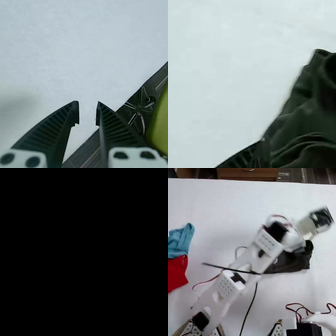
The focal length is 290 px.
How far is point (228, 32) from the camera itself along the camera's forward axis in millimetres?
278

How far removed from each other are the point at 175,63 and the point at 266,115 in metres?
0.107

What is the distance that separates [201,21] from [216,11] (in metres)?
0.017

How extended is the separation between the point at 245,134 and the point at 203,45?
0.096 m

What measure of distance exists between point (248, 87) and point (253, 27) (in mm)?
55

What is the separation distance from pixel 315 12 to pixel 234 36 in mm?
77

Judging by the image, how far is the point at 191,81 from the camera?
0.284m

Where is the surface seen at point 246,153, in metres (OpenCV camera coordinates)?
(-0.002, 0.029, 0.118)

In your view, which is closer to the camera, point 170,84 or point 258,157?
point 258,157

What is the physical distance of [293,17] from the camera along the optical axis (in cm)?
25.8

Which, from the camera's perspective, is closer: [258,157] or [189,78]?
[258,157]

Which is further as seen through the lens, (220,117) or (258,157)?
(220,117)

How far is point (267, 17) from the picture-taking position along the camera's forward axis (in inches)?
10.50

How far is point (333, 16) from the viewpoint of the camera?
245 mm

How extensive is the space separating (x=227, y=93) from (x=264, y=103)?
1.46 inches

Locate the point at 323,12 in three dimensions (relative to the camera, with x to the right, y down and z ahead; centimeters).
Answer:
(6.2, -6.1, 24.9)

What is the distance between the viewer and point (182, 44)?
29.4 cm

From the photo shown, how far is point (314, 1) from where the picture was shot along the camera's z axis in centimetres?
25.4

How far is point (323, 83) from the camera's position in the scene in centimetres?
21.3

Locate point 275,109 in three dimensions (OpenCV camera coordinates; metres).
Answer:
(0.020, 0.022, 0.249)

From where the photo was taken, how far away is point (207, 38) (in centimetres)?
28.5
